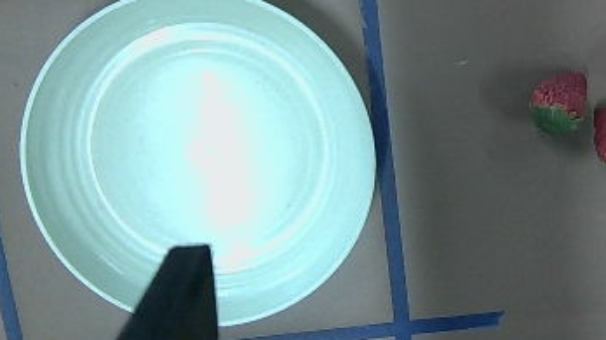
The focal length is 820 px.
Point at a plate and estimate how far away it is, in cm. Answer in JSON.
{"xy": [194, 117], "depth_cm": 46.6}
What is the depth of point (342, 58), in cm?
46.8
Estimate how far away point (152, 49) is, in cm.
45.5
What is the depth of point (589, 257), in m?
0.498
